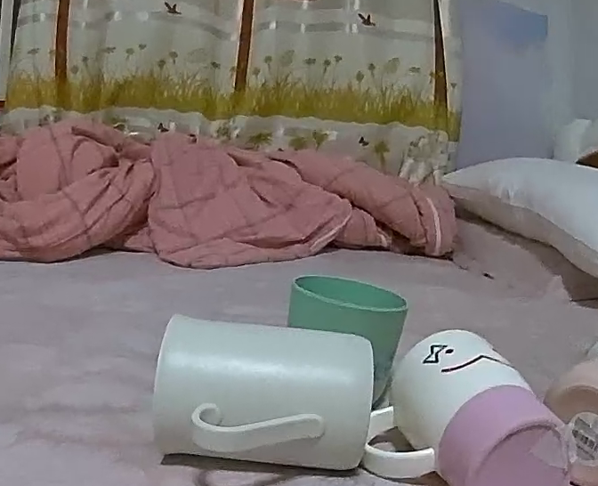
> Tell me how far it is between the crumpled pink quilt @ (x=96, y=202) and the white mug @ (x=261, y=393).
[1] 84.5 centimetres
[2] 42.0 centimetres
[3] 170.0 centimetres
[1] 84.5 centimetres
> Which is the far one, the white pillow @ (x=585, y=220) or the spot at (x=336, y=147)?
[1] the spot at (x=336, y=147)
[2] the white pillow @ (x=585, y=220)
[1] the spot at (x=336, y=147)
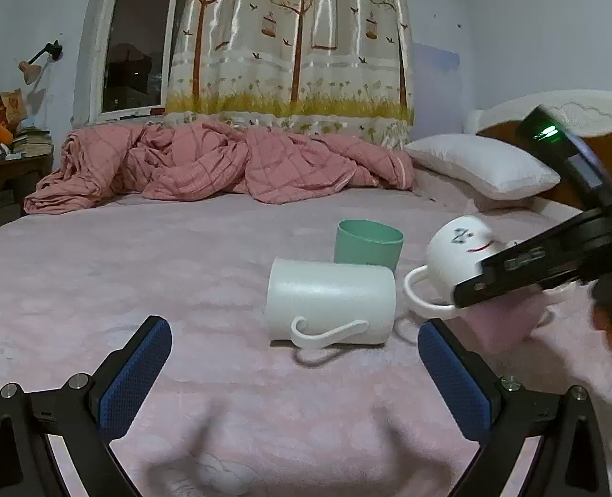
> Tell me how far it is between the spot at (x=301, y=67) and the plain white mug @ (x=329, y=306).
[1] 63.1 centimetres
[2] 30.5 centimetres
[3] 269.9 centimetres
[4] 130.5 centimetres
[4] 130.5 centimetres
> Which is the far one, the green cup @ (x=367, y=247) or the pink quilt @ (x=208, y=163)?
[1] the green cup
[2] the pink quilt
[2] the pink quilt
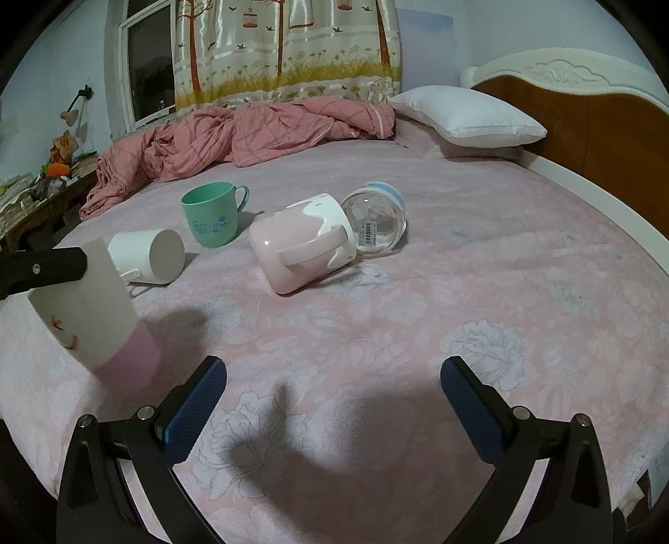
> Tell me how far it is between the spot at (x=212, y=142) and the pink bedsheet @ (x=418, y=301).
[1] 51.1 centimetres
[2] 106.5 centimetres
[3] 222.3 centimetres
[2] 106.5 centimetres
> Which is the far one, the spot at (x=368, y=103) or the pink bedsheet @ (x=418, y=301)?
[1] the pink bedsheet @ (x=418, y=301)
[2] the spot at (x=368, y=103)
[2] the spot at (x=368, y=103)
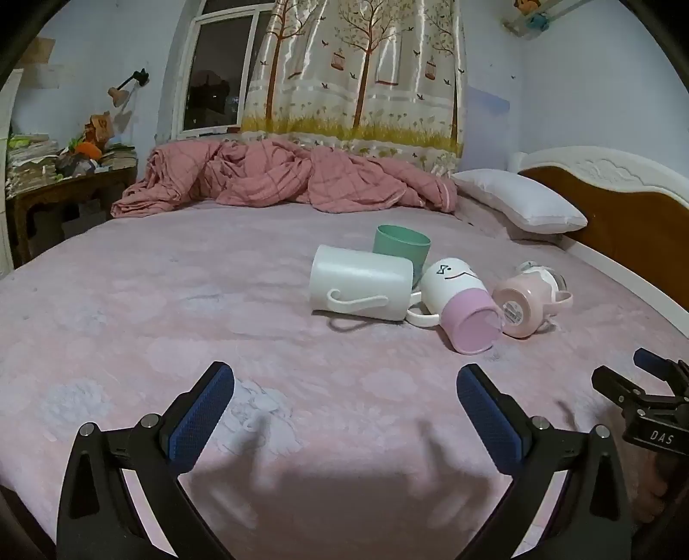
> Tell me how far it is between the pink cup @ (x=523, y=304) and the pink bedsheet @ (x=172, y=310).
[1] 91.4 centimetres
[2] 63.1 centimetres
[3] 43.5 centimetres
[3] 43.5 centimetres
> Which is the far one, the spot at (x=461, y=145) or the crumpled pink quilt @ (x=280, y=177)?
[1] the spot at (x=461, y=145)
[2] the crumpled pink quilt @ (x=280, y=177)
[1] the spot at (x=461, y=145)
